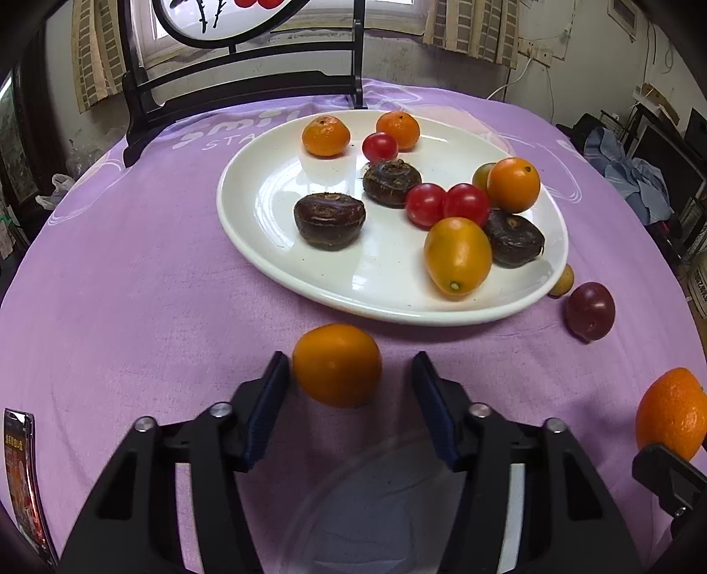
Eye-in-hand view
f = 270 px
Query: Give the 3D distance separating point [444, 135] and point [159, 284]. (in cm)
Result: 29.2 cm
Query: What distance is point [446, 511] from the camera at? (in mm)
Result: 86 mm
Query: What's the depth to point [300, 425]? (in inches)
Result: 4.3 in
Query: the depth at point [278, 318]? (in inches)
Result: 5.5 in
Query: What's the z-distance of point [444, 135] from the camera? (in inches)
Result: 9.5 in
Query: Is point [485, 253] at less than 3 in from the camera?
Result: no
